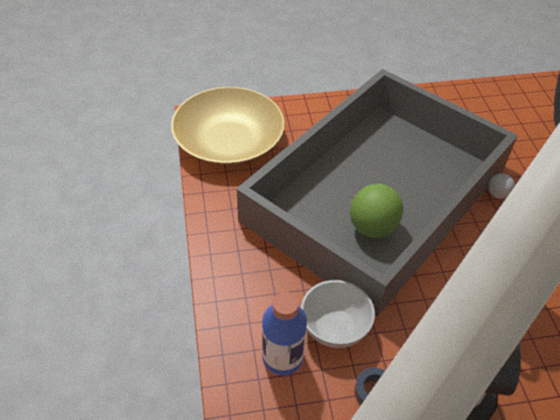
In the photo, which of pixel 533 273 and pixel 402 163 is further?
pixel 402 163

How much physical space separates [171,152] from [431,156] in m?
1.234

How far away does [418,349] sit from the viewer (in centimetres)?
38.0

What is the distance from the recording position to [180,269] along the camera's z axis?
1.829m

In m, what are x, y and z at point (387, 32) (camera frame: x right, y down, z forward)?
(0.443, -0.733, 2.628)

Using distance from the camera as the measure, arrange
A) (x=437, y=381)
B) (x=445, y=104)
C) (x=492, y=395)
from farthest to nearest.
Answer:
(x=445, y=104), (x=492, y=395), (x=437, y=381)

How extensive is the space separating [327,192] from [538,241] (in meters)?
0.655

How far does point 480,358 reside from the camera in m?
0.368

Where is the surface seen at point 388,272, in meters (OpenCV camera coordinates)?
(0.143, 0.082, 0.833)

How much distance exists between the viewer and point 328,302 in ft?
2.875

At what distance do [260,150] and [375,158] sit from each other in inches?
7.69

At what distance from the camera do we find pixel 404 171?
105.6cm

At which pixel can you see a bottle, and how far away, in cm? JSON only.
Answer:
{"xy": [283, 334], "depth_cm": 74.5}

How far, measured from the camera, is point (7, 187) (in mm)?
2022

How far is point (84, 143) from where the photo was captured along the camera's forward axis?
2163 mm

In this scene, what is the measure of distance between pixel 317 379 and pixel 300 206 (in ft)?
0.951

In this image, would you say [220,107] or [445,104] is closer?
[445,104]

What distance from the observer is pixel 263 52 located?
2.519m
